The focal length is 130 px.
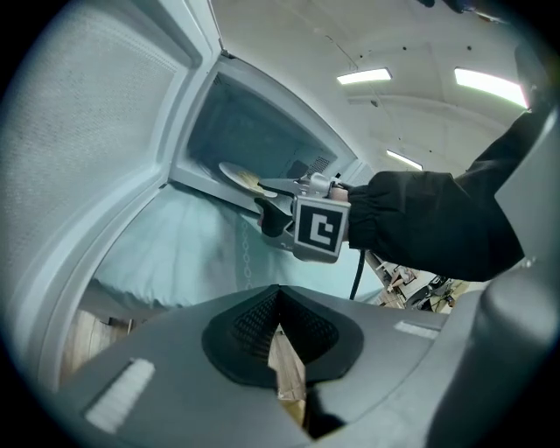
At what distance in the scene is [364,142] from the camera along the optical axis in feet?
12.551

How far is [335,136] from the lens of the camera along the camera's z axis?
220mm

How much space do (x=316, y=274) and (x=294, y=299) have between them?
0.721 feet

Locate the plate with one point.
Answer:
[239,179]

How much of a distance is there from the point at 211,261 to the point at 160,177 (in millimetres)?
163

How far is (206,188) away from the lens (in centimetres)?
23.4

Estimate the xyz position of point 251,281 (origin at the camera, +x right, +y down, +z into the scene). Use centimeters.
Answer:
(-4.0, 8.5, 17.6)

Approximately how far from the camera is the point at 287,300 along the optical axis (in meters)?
0.090

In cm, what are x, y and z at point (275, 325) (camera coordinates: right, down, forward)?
(-0.4, 8.9, 9.6)

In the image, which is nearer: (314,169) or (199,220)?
(199,220)

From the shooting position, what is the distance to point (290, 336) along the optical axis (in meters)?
0.088

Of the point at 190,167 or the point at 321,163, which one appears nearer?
the point at 190,167

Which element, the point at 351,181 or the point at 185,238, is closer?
the point at 185,238

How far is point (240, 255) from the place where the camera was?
199 millimetres

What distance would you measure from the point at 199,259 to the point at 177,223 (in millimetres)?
69

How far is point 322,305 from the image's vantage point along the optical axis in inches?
2.73

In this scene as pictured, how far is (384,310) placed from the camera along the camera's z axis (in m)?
0.055

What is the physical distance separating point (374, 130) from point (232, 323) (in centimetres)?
538.7
